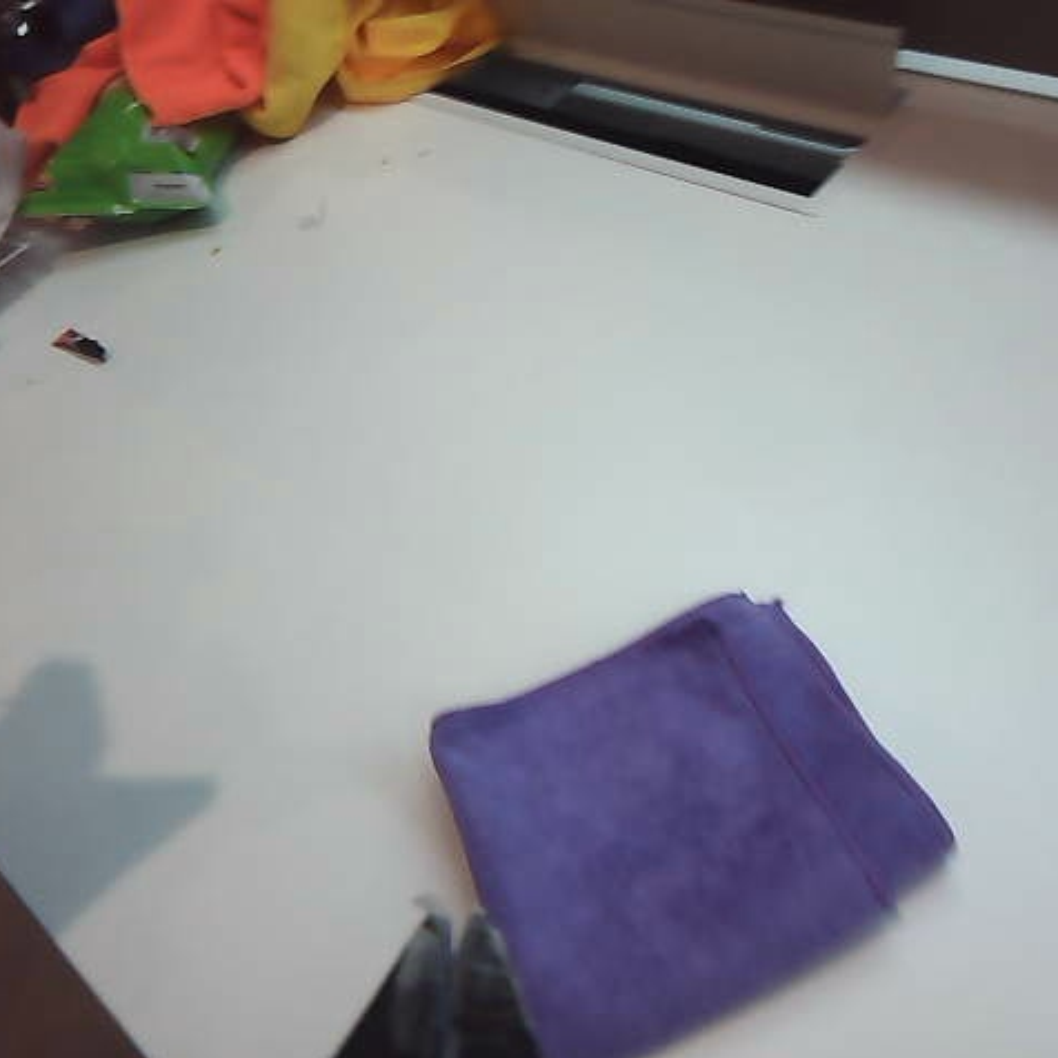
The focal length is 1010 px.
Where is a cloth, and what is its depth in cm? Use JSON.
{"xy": [690, 812], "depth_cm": 39.1}
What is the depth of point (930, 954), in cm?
35.4
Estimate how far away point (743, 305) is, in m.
0.578
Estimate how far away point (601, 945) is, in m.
0.361
